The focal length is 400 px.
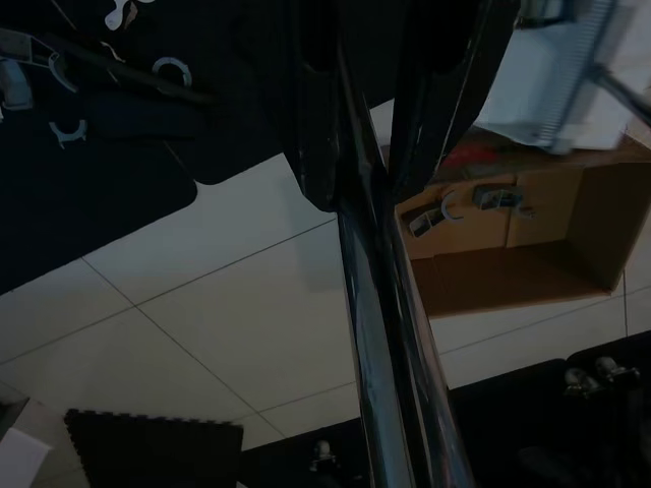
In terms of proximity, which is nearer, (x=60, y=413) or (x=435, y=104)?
(x=435, y=104)

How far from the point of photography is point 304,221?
30.30 inches

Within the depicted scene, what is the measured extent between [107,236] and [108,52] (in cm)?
34.3

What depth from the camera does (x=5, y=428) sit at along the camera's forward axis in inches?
39.40

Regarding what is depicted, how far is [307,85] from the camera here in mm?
64

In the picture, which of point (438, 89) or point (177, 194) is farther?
point (177, 194)

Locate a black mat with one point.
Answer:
(113, 122)

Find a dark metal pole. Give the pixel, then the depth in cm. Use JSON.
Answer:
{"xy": [392, 337], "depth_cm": 8.1}

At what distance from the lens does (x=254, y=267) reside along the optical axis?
2.732 feet

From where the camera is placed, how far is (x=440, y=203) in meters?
0.71

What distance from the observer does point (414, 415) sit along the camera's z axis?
74 millimetres

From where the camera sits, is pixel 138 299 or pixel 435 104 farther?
pixel 138 299

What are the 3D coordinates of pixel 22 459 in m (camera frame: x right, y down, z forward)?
(-0.764, 0.528, 1.004)

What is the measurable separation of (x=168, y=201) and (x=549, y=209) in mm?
709

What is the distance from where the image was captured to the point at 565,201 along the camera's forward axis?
2.456 feet

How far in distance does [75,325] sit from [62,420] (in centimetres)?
42.7

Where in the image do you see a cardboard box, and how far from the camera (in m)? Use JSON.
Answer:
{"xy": [519, 245], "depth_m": 0.801}

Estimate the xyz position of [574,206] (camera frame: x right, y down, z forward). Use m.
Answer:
(0.470, -0.081, 0.757)

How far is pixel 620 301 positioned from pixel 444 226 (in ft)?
1.77

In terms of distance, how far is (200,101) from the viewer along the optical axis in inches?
23.75
